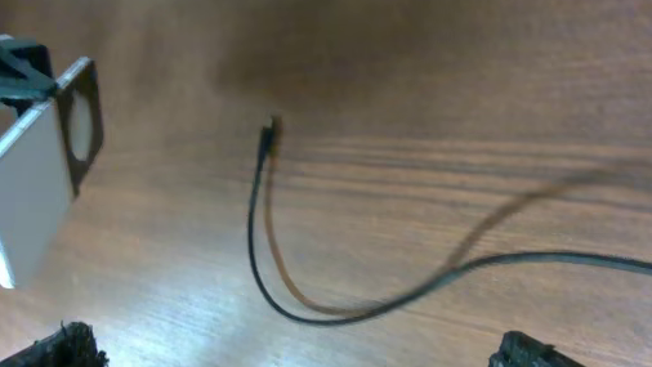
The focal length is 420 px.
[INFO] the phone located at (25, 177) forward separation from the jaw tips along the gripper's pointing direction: 12.4 cm
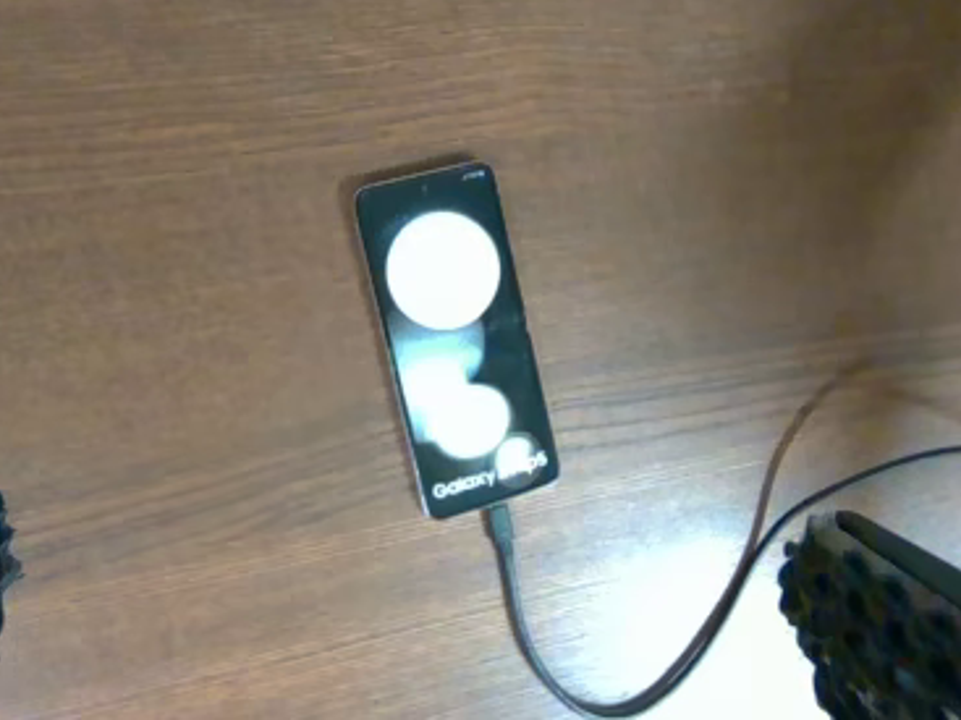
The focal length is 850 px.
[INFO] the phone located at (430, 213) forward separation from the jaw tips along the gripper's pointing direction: 30.4 cm
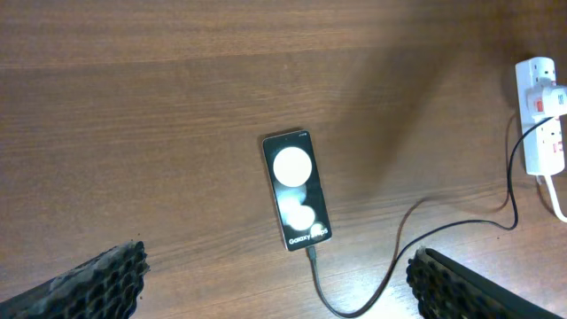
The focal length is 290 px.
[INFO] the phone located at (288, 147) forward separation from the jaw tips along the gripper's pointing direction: 30.5 cm
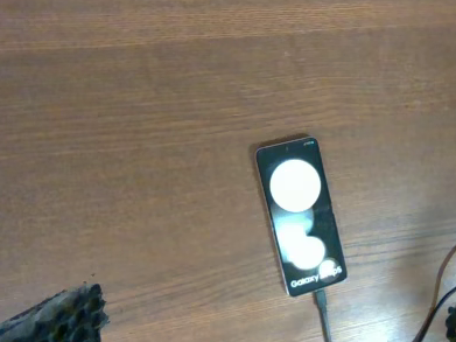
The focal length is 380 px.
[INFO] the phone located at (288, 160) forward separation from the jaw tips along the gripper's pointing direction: 30.4 cm
